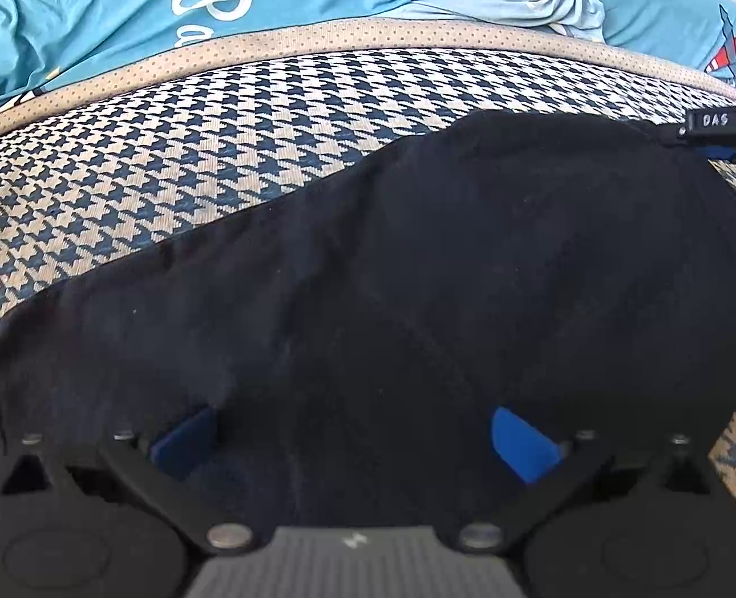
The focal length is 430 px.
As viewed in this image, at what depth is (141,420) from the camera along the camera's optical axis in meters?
0.14

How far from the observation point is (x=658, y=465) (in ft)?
0.25

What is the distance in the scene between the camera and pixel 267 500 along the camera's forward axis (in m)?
0.13

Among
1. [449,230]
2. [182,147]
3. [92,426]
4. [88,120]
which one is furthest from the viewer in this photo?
[88,120]

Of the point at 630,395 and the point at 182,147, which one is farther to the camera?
the point at 182,147

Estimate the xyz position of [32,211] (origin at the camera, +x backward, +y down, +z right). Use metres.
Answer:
(-0.221, -0.062, -0.229)

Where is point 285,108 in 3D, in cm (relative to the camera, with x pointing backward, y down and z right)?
(-27.7, -13.5, -5.8)

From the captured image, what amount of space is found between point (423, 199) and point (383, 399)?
107 mm

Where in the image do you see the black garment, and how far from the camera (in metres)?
(403,271), 0.187 metres

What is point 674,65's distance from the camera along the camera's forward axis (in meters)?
0.42

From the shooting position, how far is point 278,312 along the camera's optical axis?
0.17 m

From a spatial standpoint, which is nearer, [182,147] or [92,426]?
[92,426]

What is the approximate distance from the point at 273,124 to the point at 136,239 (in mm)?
121

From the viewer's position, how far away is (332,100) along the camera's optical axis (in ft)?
0.93

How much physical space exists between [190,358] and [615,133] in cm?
29.3

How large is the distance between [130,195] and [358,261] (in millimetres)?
154

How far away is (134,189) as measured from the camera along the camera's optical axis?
231mm

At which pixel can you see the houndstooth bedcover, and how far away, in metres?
[174,145], 0.254 metres

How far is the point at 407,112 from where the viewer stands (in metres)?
0.28
